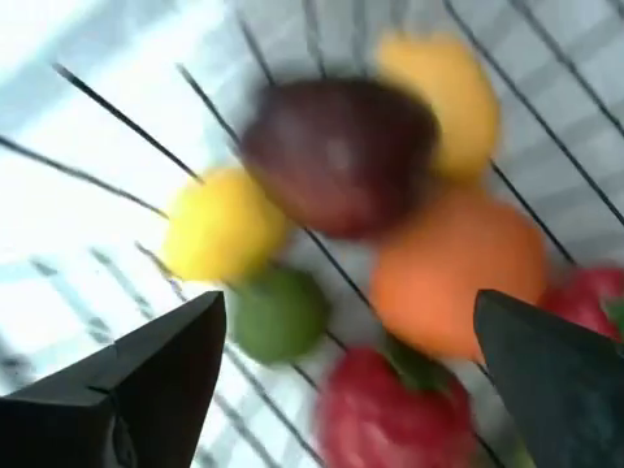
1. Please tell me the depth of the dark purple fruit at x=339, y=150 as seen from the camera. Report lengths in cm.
15.4 cm.
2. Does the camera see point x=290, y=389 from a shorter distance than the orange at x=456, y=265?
No.
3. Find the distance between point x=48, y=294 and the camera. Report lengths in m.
0.221 m.
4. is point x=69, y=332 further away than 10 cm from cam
Yes.
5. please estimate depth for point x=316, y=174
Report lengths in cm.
15.9 cm.
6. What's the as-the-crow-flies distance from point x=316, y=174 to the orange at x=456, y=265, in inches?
2.9 in.
